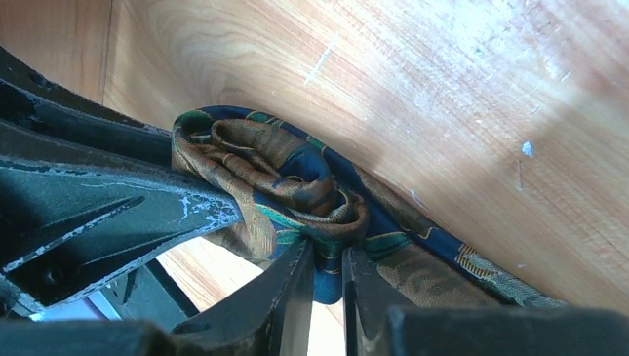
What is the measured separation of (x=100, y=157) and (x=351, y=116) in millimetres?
85

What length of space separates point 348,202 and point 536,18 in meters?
0.075

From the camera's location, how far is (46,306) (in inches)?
6.11

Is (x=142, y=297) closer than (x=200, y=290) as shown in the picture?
No

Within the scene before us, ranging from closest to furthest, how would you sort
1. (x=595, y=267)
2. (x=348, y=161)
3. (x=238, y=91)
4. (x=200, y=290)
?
(x=595, y=267) < (x=348, y=161) < (x=238, y=91) < (x=200, y=290)

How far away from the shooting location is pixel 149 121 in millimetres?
231

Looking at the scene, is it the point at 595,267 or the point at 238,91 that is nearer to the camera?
the point at 595,267

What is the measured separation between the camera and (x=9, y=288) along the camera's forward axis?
14.7 cm

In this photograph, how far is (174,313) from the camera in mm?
317

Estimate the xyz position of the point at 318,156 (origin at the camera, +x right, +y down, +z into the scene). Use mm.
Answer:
(2, -7, 149)

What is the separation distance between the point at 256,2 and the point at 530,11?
92 millimetres

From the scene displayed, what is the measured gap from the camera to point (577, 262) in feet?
0.357

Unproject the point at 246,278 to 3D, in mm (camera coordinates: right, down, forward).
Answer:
(-37, 55, 231)

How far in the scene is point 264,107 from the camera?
168 millimetres

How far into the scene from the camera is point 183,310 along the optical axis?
306 mm

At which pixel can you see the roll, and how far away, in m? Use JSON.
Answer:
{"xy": [277, 174], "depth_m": 0.151}

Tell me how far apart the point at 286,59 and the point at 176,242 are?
8.0cm

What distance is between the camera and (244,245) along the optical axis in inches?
6.43
